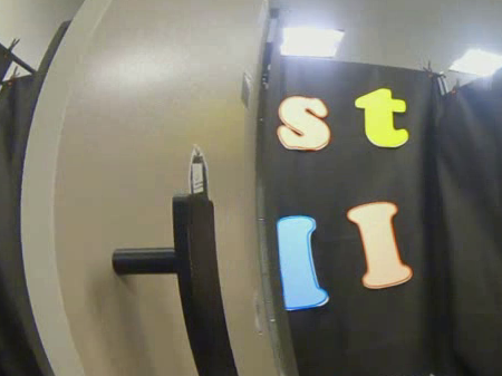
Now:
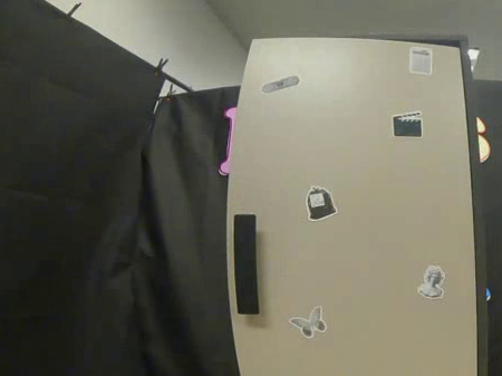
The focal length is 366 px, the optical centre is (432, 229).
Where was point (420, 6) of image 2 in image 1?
out of view
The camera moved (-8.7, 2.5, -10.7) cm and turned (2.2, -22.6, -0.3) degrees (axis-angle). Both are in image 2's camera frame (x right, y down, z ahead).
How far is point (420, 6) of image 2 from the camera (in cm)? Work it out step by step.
In image 1: out of view, so can't triangulate
Depth ≈ 200.6 cm
